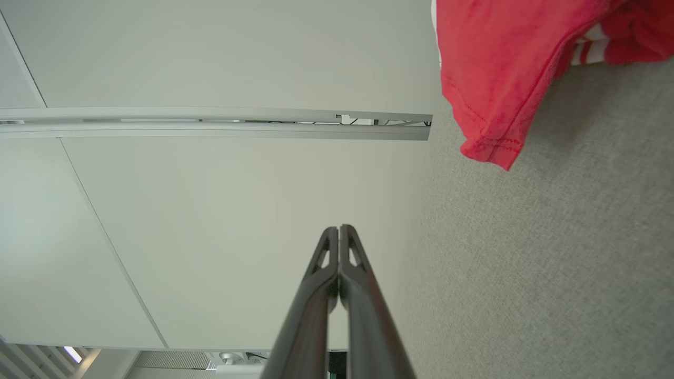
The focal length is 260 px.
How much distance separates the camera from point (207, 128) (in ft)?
1.907

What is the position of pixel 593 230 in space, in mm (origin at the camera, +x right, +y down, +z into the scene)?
(135, 22, 129)

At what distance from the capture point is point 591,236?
13.0 centimetres

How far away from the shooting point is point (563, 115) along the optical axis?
0.490ft

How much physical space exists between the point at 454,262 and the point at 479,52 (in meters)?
0.212

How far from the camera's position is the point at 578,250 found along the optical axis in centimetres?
13.7

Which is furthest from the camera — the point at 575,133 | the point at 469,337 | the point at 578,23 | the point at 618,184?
the point at 469,337

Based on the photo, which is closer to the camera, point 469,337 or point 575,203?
point 575,203

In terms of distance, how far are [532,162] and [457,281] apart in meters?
0.147

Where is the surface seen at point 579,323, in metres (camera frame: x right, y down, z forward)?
(0.134, 0.074, 0.134)

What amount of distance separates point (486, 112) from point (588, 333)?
0.426ft

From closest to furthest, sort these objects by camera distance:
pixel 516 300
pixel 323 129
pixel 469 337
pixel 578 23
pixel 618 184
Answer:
pixel 578 23, pixel 618 184, pixel 516 300, pixel 469 337, pixel 323 129

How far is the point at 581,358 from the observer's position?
131 millimetres

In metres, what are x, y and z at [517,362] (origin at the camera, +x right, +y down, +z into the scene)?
(0.130, 0.124, 0.177)

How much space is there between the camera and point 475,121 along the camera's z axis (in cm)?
15.4

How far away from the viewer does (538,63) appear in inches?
4.11

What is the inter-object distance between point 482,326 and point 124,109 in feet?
2.423

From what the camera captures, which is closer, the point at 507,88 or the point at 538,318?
the point at 507,88

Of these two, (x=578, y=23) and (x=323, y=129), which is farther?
(x=323, y=129)

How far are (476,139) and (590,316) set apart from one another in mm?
111

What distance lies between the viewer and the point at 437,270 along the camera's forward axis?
1.041 feet

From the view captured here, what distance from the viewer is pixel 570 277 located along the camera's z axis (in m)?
0.141

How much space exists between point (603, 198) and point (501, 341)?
134 millimetres
